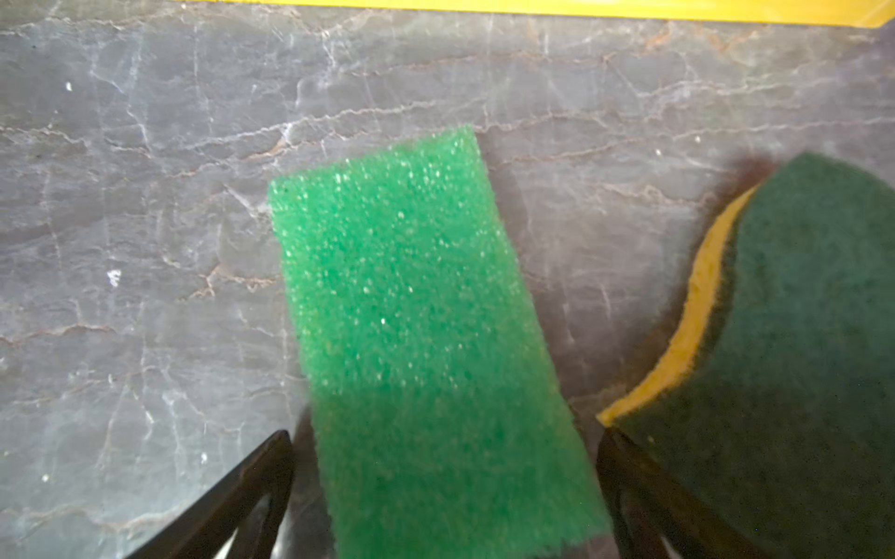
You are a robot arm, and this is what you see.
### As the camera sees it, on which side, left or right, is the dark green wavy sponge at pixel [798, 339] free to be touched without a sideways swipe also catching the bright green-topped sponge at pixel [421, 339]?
right

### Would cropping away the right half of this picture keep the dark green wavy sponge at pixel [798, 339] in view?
no

